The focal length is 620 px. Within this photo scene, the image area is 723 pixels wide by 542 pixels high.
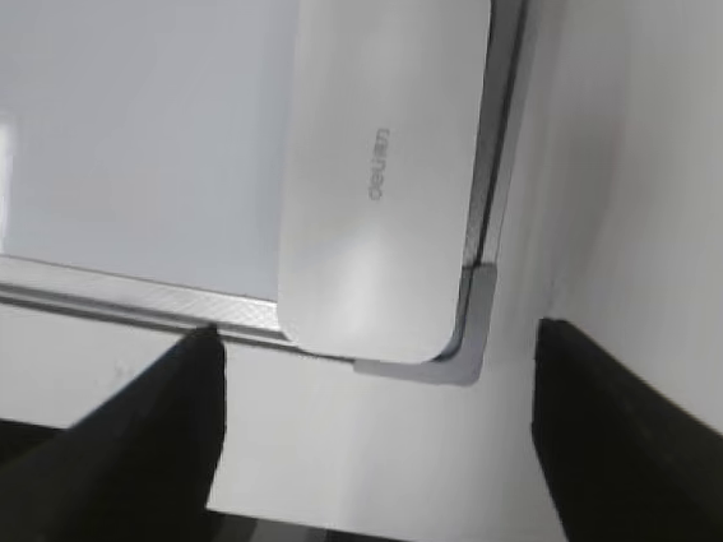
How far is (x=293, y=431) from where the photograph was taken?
0.262m

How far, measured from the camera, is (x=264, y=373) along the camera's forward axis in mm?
258

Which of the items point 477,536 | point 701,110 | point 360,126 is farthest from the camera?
point 477,536

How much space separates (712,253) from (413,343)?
12.2cm

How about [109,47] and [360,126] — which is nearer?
[360,126]

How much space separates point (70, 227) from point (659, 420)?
225 millimetres

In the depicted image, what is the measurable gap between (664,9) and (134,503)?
23.5 centimetres

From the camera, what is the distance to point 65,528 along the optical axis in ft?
0.210

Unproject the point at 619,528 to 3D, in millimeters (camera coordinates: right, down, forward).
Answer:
(35, 35, 87)

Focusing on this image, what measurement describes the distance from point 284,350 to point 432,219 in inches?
3.46

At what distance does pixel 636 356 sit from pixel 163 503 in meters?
0.205

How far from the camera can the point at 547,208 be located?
0.238 meters

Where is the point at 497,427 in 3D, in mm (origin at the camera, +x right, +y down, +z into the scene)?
(55, 63, 255)

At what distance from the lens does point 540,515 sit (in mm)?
260

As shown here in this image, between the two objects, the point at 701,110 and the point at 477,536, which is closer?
the point at 701,110

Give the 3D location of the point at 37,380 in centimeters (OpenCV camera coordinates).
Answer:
(-13.2, 4.4, 26.5)

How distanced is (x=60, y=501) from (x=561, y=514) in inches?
3.11

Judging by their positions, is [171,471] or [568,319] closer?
[171,471]

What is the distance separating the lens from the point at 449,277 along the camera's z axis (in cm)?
21.0

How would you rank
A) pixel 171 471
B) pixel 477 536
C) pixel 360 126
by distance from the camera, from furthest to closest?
1. pixel 477 536
2. pixel 360 126
3. pixel 171 471

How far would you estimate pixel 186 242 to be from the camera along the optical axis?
244mm

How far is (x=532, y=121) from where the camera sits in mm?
233

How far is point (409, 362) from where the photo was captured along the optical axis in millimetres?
219
